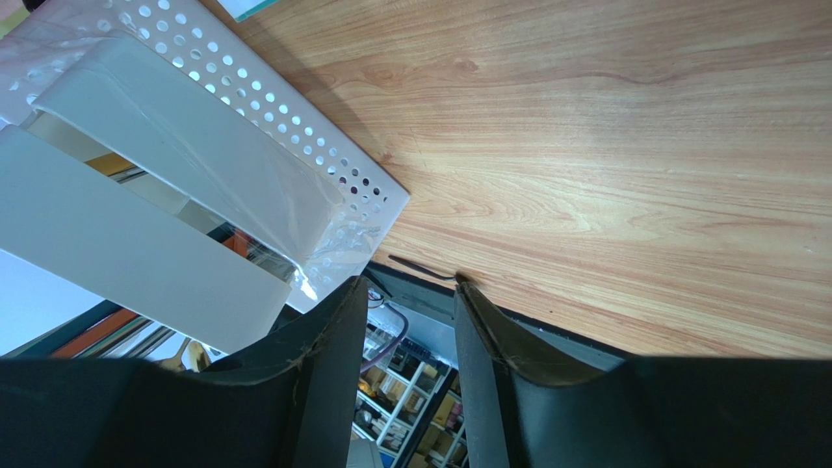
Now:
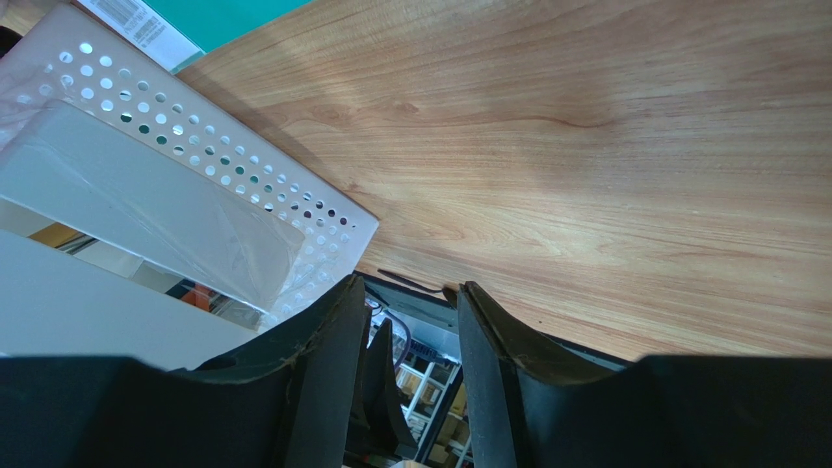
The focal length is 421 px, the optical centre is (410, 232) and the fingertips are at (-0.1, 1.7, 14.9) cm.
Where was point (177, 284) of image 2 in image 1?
[220, 226]
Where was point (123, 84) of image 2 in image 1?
[178, 29]
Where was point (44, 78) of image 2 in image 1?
[104, 12]
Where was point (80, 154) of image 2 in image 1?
[139, 86]
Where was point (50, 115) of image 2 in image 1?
[113, 44]
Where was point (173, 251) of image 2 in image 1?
[220, 195]
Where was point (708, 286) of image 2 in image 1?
[736, 260]
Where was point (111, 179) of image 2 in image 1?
[166, 114]
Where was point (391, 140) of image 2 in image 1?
[441, 102]
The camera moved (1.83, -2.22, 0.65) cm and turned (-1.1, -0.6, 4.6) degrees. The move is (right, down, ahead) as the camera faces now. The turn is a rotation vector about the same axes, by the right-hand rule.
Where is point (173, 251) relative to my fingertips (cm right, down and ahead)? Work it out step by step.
In image 1: (220, 195)
Lens distortion: small
Without the rotation = (220, 195) rotated by (1.1, 0.6, -4.6) degrees = (222, 202)
Disparity in x = 222 - 173 = 49 px
Pixels from centre = 222 - 410 = -188 px
Depth = (focal length * move right - pixels from centre * move ahead) / disparity = (421 * 1.83 - (-188) * 0.65) / 49 = (770.43 - (-122.2)) / 49 = 892.63 / 49 = 18.2 cm
Right of the camera = (x - centre x) * depth / focal length = (173 - 410) * 18.2 / 421 = -10.2 cm
Down from the camera = (y - centre y) * depth / focal length = (251 - 232) * 18.2 / 421 = 0.8 cm
From the fingertips = (right, down, depth) - fingertips = (-10.2, 0.8, 18.2) - (-0.1, 1.7, 14.9) = (-10.1, -0.9, 3.3) cm
Between the fingers? no
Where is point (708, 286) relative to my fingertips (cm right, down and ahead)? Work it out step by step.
In image 1: (736, 260)
Lens distortion: small
Without the rotation = (736, 260) rotated by (1.1, 0.6, -4.6) degrees = (744, 225)
Disparity in y = 225 - 286 = -61 px
Pixels from centre = 225 - 232 = -7 px
Depth = (focal length * move down - pixels from centre * move ahead) / disparity = (421 * (-2.22) - (-7) * 0.65) / (-61) = (-934.62 - (-4.55)) / (-61) = -930.07 / (-61) = 15.2 cm
Right of the camera = (x - centre x) * depth / focal length = (708 - 410) * 15.2 / 421 = 10.8 cm
Down from the camera = (y - centre y) * depth / focal length = (286 - 232) * 15.2 / 421 = 1.9 cm
From the fingertips = (right, down, depth) - fingertips = (10.8, 1.9, 15.2) - (-0.1, 1.7, 14.9) = (10.9, 0.2, 0.3) cm
Between the fingers? no
